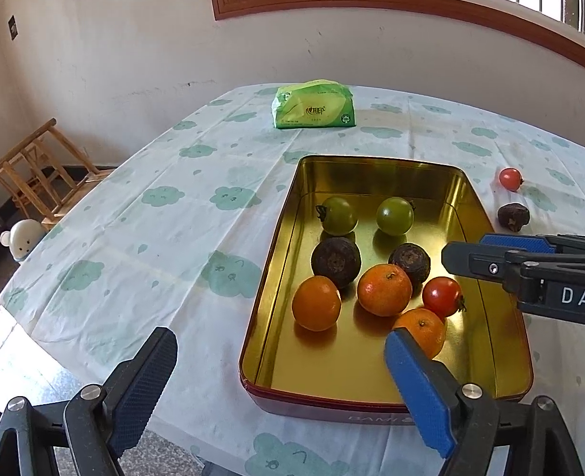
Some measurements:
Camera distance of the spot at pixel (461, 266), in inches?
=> 5.7in
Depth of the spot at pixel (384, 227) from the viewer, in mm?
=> 263mm
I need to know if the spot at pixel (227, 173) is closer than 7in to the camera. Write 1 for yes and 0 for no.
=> 0
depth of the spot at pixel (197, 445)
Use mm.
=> 152mm
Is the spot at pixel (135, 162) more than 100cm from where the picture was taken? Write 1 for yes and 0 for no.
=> 0
